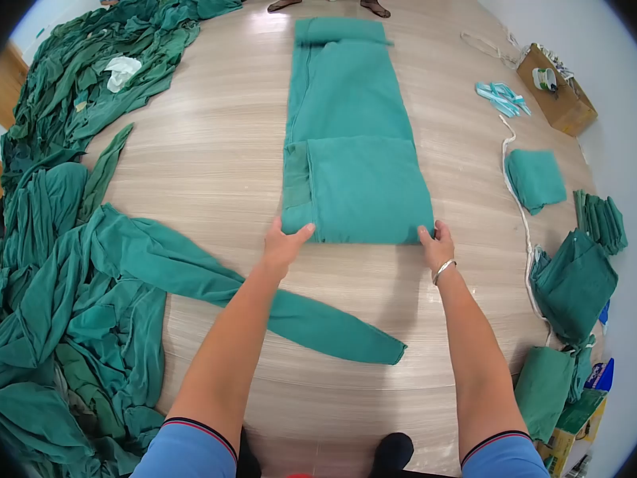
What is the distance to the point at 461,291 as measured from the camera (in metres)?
0.335

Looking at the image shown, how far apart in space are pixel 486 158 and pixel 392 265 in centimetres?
43.6

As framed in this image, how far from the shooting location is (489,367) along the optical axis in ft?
0.696

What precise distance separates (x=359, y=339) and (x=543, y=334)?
0.564 metres

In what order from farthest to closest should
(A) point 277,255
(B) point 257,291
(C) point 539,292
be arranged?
1. (C) point 539,292
2. (A) point 277,255
3. (B) point 257,291

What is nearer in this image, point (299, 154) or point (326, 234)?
point (326, 234)

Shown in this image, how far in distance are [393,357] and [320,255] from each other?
0.872 feet

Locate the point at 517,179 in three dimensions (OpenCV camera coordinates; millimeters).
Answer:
(545, -167, 493)

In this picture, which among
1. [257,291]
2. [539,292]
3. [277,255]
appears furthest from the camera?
[539,292]

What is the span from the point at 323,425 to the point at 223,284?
1.209 feet

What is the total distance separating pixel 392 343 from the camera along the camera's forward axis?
0.458 m

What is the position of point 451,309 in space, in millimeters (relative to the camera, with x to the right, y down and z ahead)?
(207, 109, 331)

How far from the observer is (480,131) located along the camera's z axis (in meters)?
0.570

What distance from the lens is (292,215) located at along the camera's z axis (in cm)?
46.2

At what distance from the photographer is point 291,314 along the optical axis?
48.0 cm

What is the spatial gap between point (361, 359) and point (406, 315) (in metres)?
0.134

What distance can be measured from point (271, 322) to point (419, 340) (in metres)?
0.316

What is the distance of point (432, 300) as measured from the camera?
485mm

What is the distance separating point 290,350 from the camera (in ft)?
1.473

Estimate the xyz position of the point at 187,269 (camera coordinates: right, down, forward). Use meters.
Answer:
(-0.263, 0.060, 0.439)

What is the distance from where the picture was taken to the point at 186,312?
18.80 inches

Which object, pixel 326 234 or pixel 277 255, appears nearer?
pixel 277 255

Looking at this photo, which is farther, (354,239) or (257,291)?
(354,239)
